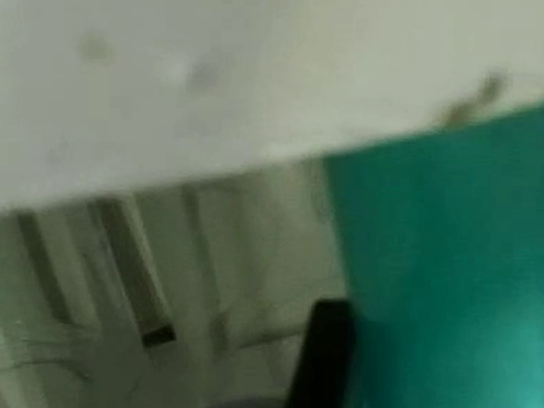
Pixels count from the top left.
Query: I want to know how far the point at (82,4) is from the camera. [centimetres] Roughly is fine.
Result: About 7 cm
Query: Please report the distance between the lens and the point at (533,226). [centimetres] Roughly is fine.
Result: About 13 cm
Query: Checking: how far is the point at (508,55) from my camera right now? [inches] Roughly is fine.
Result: About 3 in
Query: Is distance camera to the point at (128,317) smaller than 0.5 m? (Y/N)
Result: Y
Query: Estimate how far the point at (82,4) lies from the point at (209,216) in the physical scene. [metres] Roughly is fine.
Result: About 0.19 m
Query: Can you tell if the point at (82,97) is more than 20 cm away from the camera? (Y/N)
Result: N
